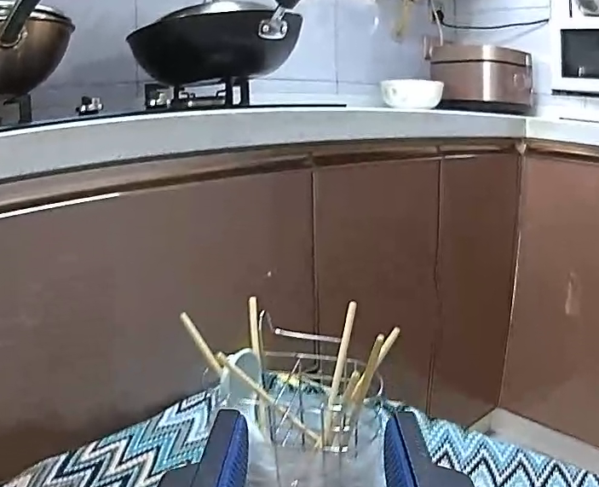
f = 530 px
Between pixel [478, 11] and pixel [71, 286], the one that lies farther from the camera is pixel [478, 11].
The estimated depth of pixel [20, 292] from the camera is 490 mm.
The distance from pixel [589, 146] to pixel [20, 292] is 1028 mm.
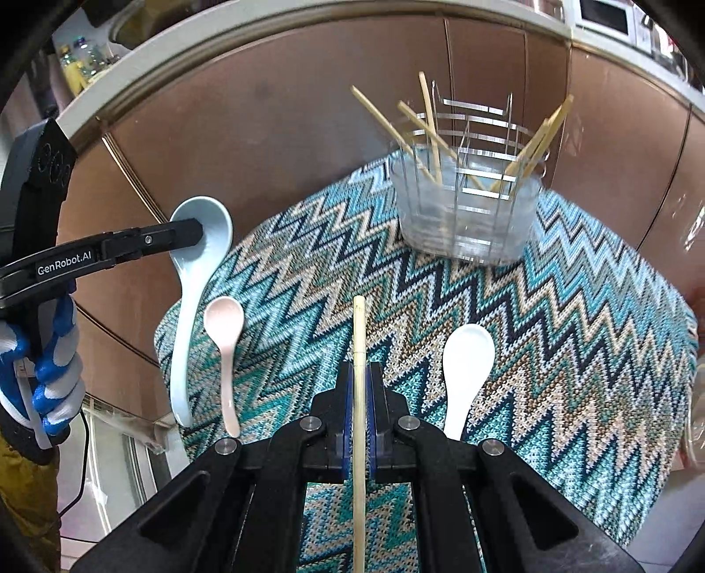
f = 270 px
Between pixel [164, 365] and pixel [298, 385], the one that lies farther from the camera is pixel [164, 365].
The estimated depth of pixel [130, 287] from the camera is 357 mm.
The distance from pixel [298, 385] to pixel [130, 287] is 385 mm.
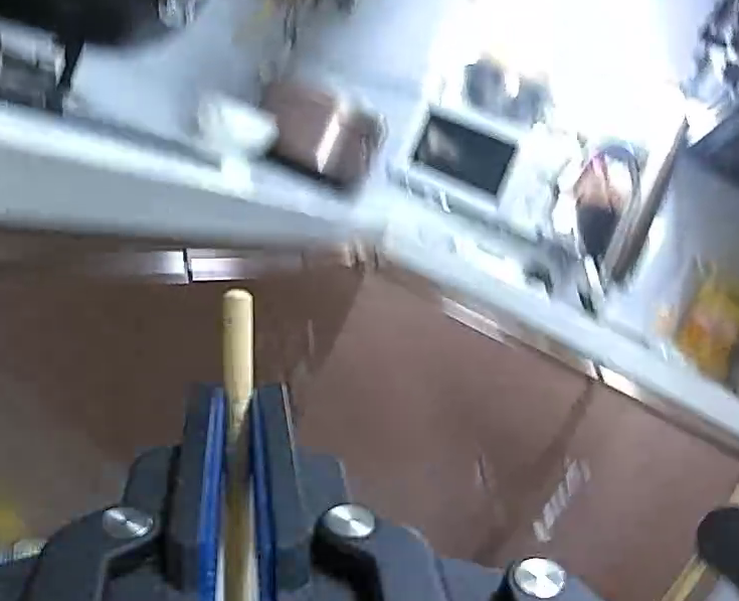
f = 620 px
Between pixel [438, 383] and pixel [727, 302], the one that lies farther from the camera is pixel [727, 302].
The estimated depth of pixel [439, 141] from the camera is 1581 mm.
The distance from pixel [545, 215] to pixel [526, 122] is 245 mm.
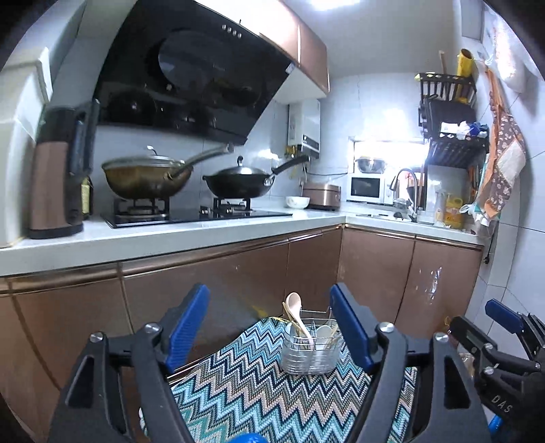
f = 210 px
Between pixel [377, 130] and pixel [201, 383], the one that lies farther from the camera is pixel [377, 130].
The estimated depth of pixel [258, 163] from the camera is 1400 mm.
The distance from pixel [323, 130] to pixel [201, 383] is 2044 mm.
